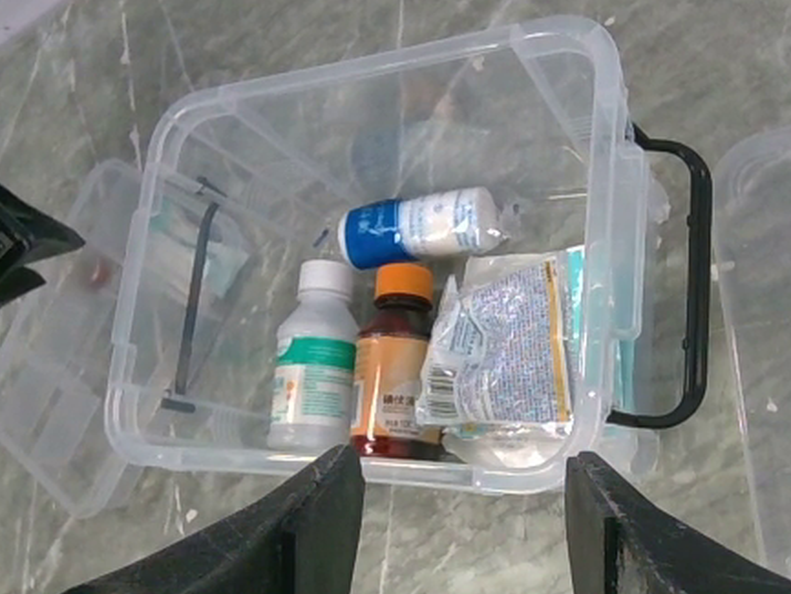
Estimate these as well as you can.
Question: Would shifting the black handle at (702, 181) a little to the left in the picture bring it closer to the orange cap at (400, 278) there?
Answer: Yes

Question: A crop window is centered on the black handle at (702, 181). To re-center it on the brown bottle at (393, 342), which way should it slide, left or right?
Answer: Left

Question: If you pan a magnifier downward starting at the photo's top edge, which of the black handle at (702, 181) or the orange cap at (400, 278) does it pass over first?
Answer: The black handle

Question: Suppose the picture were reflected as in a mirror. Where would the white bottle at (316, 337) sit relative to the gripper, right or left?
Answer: Right

